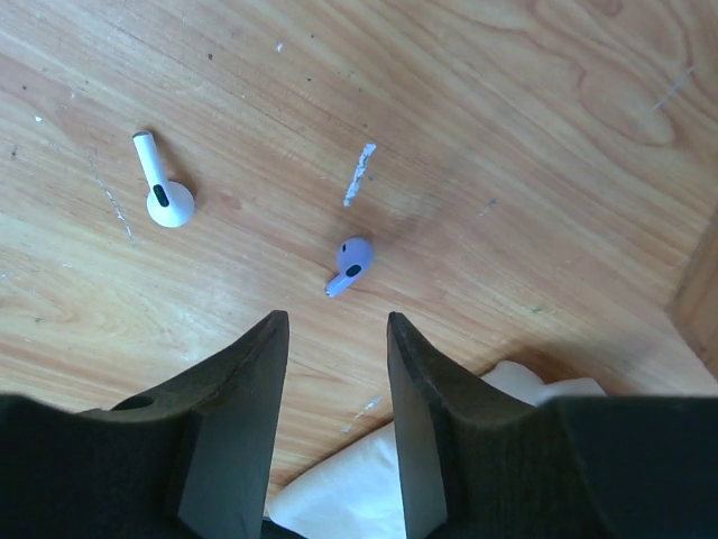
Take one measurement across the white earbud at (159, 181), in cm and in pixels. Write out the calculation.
Real span ≈ 3.2 cm
Opposite edges: (135, 134), (181, 225)
Span in the image = √((181 - 135)² + (225 - 134)²) = 102 px
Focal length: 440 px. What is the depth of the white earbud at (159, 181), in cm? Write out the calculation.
Depth = focal length × real span / span in the image = 440 × 3.2 / 102 = 13.8 cm
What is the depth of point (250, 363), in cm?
9.8
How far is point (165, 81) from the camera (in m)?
0.13
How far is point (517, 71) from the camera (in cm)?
13.1
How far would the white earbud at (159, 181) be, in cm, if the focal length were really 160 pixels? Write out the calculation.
Depth = focal length × real span / span in the image = 160 × 3.2 / 102 = 5.0 cm
